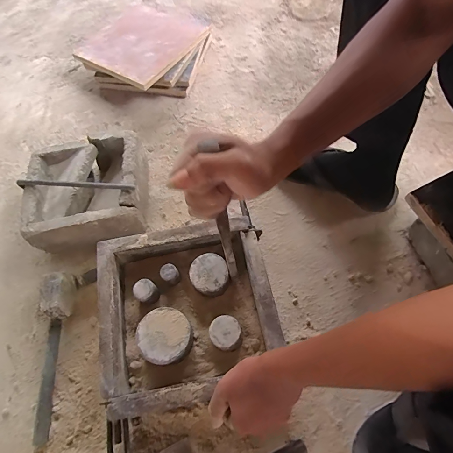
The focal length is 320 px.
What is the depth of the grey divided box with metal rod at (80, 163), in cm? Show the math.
Endpoints: (22, 192), (148, 192)
Actual span: about 25.0 cm
Span in the image = 148 - 22 = 126 px
Depth = focal length * actual span / span in the image = 320 * 25.0 / 126 = 63.5 cm
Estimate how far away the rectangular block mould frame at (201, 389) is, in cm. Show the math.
Endpoints: (100, 352), (275, 303)
Actual span: about 27.2 cm
Span in the image = sqrt((275 - 100)^2 + (352 - 303)^2) = 182 px
Depth = focal length * actual span / span in the image = 320 * 27.2 / 182 = 47.8 cm
